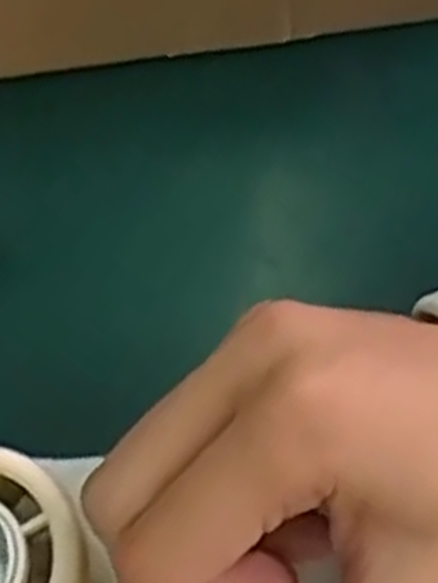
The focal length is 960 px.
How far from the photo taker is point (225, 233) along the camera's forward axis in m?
0.38

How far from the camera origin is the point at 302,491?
0.20 m

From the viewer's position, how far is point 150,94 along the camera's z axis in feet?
1.16

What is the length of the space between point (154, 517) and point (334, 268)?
0.20 m

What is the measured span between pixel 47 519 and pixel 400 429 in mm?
83

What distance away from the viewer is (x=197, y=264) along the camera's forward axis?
1.258 ft

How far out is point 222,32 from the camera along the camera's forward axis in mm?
327

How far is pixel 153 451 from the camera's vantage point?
0.695 ft

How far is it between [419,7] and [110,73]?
4.43 inches

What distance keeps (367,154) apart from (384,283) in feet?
0.18

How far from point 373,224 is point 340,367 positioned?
0.18 m

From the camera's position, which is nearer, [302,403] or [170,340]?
[302,403]

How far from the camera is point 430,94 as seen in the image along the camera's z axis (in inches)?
13.49

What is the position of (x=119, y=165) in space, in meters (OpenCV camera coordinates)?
(-0.037, -0.047, 0.364)

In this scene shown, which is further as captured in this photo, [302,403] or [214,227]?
[214,227]

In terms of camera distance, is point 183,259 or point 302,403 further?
point 183,259

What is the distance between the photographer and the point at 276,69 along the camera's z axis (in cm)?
34.6

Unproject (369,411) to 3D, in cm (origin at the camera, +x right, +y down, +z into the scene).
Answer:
(3.1, 2.4, 19.8)

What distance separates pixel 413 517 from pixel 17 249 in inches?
7.81

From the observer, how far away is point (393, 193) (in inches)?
14.48

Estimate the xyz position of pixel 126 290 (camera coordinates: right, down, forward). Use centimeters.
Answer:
(-3.5, -0.1, 37.8)
